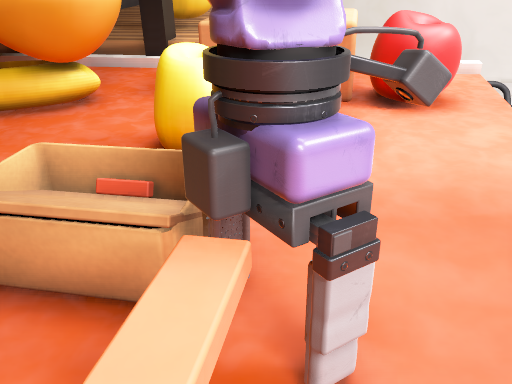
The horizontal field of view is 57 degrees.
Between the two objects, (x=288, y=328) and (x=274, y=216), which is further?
(x=288, y=328)

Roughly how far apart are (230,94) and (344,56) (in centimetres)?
5.2

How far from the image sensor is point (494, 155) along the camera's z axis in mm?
523

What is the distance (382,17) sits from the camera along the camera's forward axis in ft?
12.562

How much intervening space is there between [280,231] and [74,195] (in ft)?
0.789

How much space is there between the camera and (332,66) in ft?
0.651

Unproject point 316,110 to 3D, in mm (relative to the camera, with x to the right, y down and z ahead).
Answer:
(27, -36, 206)

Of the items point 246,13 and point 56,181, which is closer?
point 246,13

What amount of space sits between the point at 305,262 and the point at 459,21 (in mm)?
3994

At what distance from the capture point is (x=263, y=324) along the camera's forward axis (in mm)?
292

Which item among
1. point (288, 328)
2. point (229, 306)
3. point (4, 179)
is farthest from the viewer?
point (4, 179)

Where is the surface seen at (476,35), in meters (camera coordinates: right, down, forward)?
(1.772, -1.257, 3.750)

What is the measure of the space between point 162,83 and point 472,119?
0.420 metres

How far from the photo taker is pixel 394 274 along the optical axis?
0.334m

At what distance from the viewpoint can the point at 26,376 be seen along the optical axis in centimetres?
26.0

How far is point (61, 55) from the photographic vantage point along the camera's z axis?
663mm

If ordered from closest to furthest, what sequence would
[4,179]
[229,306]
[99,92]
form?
[229,306] < [4,179] < [99,92]

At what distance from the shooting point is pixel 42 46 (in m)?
0.637

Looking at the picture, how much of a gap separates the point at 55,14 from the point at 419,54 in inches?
20.52

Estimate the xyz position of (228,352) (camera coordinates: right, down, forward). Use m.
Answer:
(-0.016, 0.094, 0.272)

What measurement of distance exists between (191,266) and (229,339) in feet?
0.411

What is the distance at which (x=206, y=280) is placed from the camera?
0.164 m

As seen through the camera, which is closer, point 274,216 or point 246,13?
point 246,13
